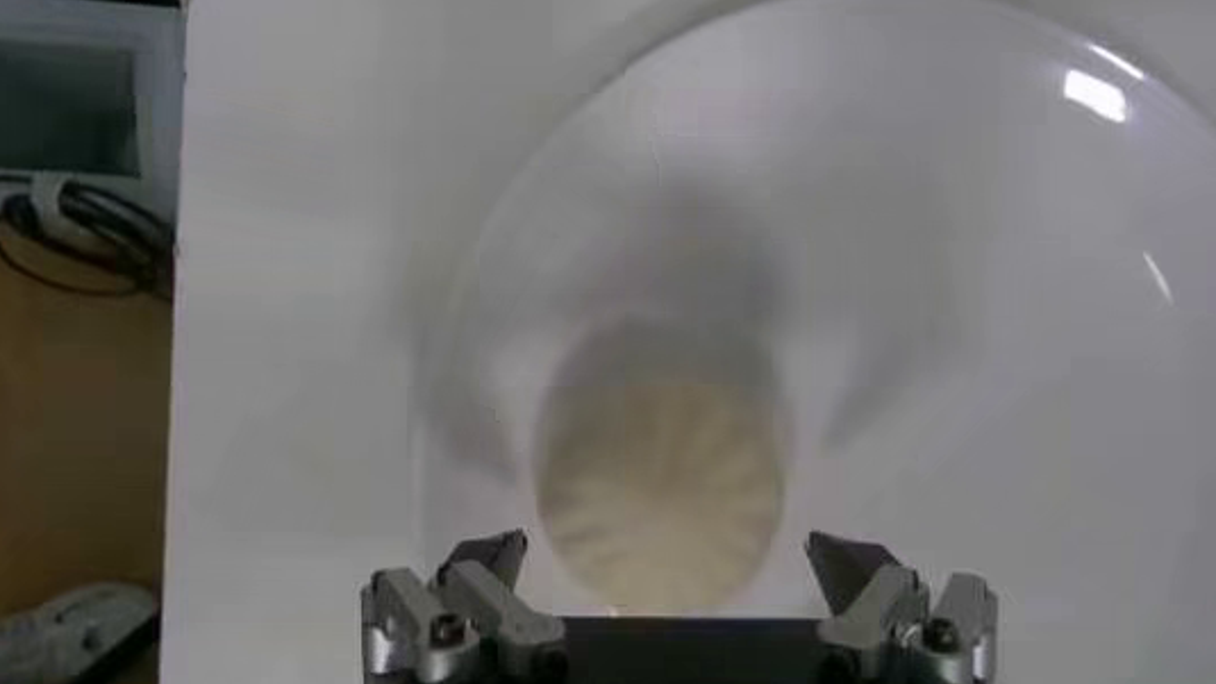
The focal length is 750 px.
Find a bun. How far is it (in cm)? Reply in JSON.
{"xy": [655, 466], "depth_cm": 26.5}
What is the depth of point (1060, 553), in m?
0.28
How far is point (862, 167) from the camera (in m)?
0.26
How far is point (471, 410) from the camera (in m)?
0.25
